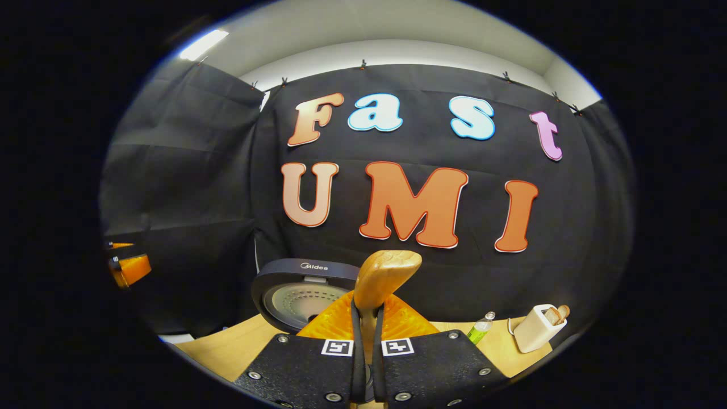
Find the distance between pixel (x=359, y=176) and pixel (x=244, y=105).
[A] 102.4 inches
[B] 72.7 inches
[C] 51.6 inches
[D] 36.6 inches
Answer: D
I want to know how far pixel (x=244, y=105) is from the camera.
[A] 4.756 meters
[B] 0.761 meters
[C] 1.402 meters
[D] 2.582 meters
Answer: B
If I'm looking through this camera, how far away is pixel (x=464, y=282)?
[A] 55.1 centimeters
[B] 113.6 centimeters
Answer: A
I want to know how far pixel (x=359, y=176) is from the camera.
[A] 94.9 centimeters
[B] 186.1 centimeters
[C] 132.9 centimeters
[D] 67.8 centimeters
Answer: D
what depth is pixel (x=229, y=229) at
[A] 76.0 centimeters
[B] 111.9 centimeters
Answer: A
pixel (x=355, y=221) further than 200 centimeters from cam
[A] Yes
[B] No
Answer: B
